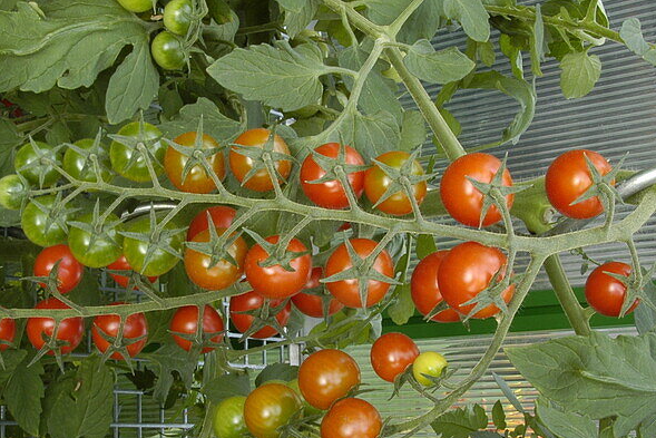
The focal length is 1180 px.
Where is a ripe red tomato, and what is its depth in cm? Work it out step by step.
Pixel: (471, 276)
Edges: (461, 314), (479, 243)
Apparent size = sqrt((479 - 461)^2 + (314 - 243)^2) = 73 px
Real size ≈ 2.9 cm
Distance from the camera = focal length * real size / apparent size = 1180 * 2.9 / 73 = 46.9 cm
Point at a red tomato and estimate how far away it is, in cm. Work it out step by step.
Pixel: (470, 192)
Edges: (469, 225), (478, 154)
Apparent size = sqrt((478 - 469)^2 + (225 - 154)^2) = 72 px
Real size ≈ 2.9 cm
Distance from the camera = focal length * real size / apparent size = 1180 * 2.9 / 72 = 47.5 cm
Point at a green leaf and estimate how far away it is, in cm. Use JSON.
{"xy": [603, 377], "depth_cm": 47.4}
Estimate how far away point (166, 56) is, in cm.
58.6
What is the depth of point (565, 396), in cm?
47.7
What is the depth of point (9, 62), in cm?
56.7
